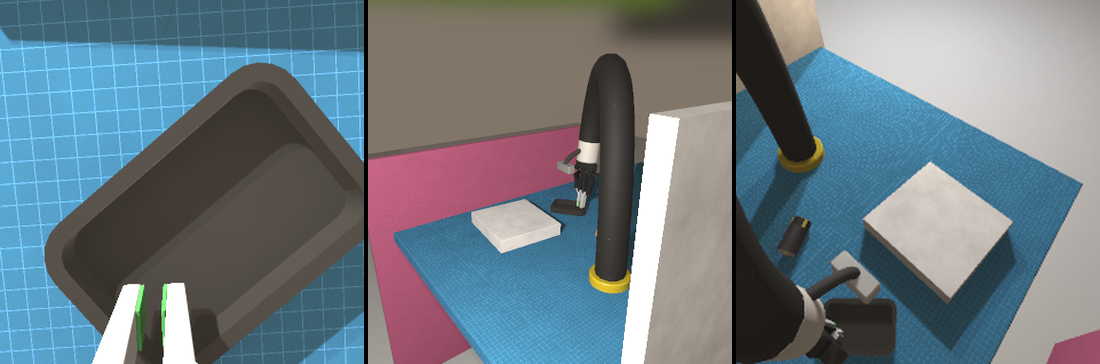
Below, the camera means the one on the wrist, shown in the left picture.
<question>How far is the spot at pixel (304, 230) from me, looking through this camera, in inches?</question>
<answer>5.2</answer>
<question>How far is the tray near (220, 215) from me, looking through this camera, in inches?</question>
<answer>5.2</answer>
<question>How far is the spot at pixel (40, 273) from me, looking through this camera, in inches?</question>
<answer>5.4</answer>
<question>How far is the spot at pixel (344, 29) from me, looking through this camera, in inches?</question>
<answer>5.1</answer>
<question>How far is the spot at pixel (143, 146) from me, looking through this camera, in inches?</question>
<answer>5.3</answer>
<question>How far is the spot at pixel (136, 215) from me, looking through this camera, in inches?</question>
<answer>5.2</answer>
